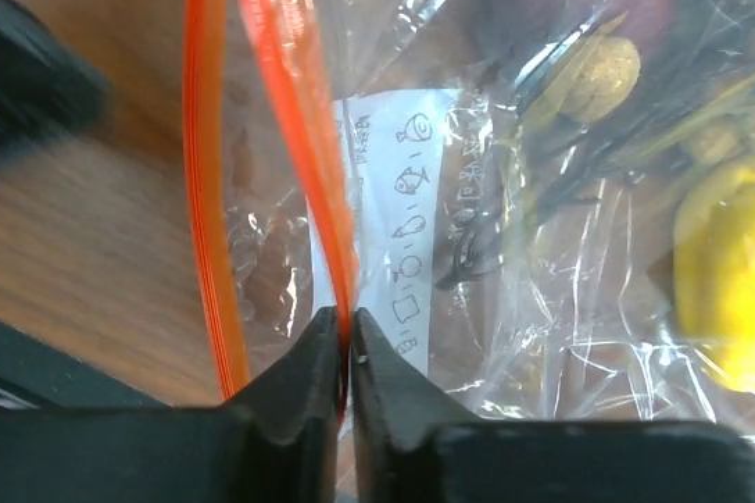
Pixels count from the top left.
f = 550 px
The bag at pixel (533, 139) is out of line with the gripper, and to fix that it must be moved in the image to the left.
Best lateral move for the gripper to line up with the yellow fake fruit at pixel (727, 231): right.
The yellow fake fruit at pixel (727, 231) is the target; the vertical direction the bag at pixel (533, 139) needs to travel in the image is down.
